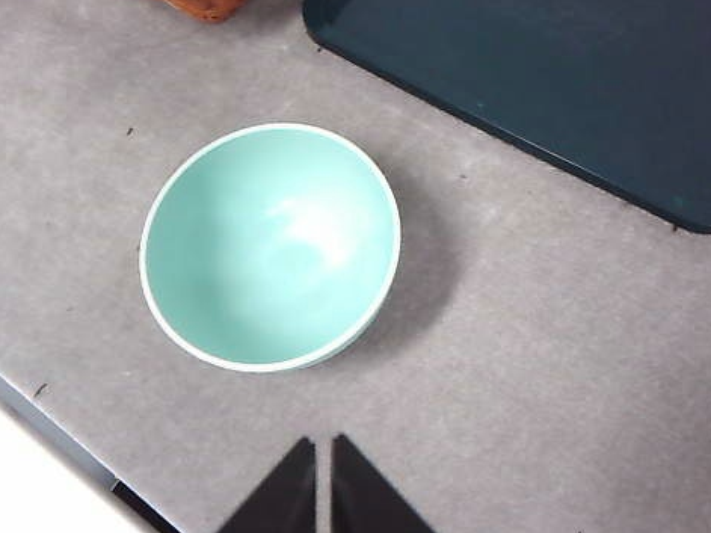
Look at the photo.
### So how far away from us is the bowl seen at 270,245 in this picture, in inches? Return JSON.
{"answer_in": 14.2}

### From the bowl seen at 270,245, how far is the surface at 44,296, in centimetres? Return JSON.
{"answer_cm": 13.4}

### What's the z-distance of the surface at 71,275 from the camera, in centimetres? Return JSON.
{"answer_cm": 37.8}

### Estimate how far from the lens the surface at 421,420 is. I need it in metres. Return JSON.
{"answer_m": 0.320}

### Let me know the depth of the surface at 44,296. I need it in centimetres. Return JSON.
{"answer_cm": 37.5}

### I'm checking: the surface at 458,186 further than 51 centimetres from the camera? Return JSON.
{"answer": false}

